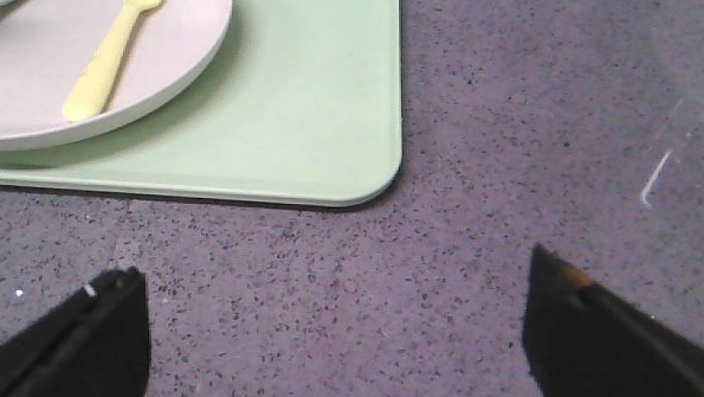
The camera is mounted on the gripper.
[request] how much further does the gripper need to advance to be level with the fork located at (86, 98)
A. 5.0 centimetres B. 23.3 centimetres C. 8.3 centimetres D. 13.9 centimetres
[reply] B
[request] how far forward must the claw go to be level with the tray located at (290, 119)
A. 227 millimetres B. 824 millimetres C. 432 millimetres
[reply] A
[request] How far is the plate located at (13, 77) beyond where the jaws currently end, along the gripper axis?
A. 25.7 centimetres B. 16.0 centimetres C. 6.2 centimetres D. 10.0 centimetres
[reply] A
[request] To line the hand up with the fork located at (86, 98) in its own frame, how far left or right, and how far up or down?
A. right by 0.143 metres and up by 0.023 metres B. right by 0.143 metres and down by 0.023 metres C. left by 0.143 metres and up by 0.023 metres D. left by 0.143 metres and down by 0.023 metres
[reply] D
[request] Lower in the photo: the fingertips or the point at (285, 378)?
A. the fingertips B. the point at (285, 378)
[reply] B
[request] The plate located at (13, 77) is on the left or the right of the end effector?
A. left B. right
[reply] A
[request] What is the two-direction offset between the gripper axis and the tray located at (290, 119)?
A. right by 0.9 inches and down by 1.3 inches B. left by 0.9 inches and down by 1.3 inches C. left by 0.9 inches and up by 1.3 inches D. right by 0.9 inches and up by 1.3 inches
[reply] B
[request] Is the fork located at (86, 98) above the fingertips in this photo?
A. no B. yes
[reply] B
